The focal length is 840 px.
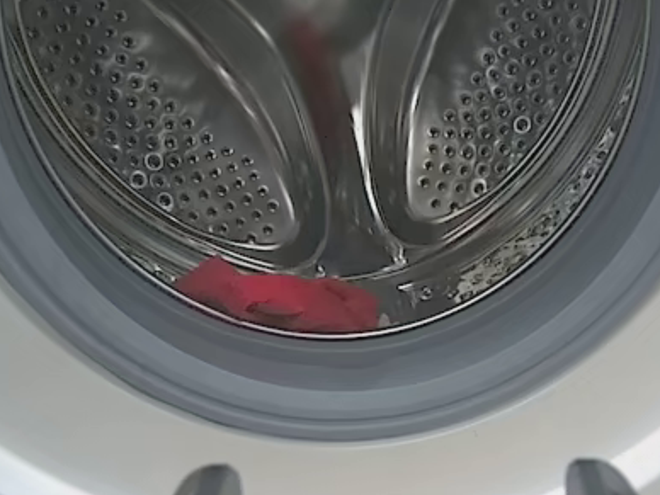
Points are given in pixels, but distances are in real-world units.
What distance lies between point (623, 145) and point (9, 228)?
0.825ft

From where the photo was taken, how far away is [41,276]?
337mm

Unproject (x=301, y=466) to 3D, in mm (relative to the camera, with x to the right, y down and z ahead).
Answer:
(-13, 104, 383)

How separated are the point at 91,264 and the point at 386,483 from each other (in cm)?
16.8

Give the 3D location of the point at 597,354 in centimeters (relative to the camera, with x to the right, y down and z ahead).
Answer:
(12.2, 4.9, 36.9)

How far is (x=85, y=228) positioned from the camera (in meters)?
0.374

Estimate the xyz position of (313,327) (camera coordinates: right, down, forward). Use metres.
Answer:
(-0.008, 0.042, 0.429)

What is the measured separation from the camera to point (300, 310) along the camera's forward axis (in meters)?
0.431

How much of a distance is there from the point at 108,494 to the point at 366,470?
12.0 cm

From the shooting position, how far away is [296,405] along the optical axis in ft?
1.219

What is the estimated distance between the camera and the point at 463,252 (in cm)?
42.1

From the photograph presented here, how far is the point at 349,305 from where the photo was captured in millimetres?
433

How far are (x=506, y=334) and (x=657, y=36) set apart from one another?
0.456 ft

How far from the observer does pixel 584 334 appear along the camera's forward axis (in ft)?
1.176

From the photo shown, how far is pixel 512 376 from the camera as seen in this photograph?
0.365 m

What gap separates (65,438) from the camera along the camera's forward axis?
14.48 inches

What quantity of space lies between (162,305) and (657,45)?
24.1 centimetres
